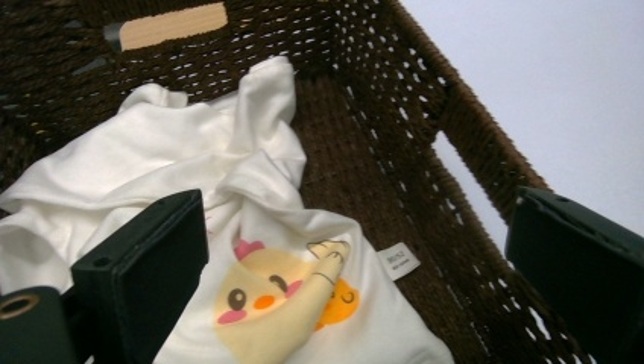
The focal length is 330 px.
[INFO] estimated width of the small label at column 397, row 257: 0.021 m
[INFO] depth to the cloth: 0.208 m
